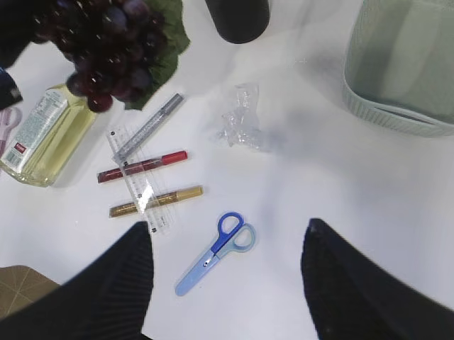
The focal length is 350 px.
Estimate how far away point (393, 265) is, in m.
0.396
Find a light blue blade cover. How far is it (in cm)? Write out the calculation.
Location: (199, 270)
Edge pixels: (176, 293), (214, 255)
Span in pixels = √((214 − 176)² + (293 − 255)²) = 54 px
Real span ≈ 6.8 cm
Depth = focal length × real span / span in pixels = 350 × 6.8 / 54 = 44.1 cm
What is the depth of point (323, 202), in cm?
42.8
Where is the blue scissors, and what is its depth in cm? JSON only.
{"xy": [225, 244], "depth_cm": 43.5}
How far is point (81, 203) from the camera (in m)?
0.498
